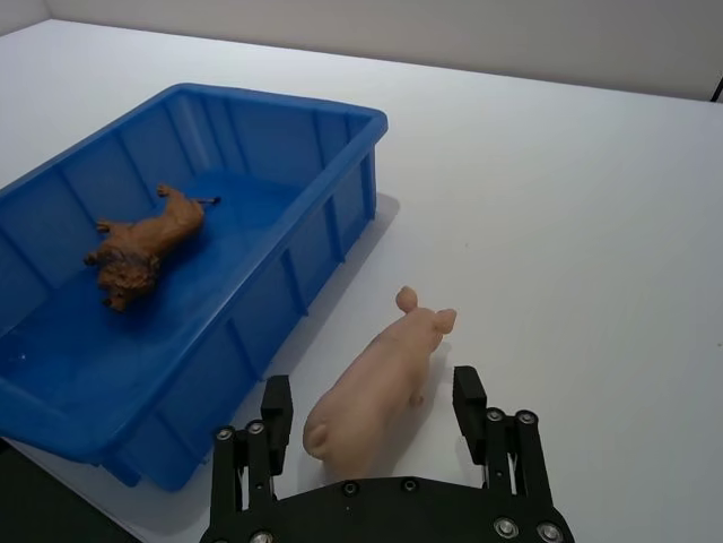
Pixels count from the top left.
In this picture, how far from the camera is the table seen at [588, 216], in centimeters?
30.2 cm
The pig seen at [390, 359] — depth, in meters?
0.184 m
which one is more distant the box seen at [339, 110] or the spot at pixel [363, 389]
the box seen at [339, 110]
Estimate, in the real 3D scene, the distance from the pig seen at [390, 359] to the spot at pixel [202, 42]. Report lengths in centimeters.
58.7 cm
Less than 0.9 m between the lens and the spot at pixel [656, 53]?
yep
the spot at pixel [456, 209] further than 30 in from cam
nope
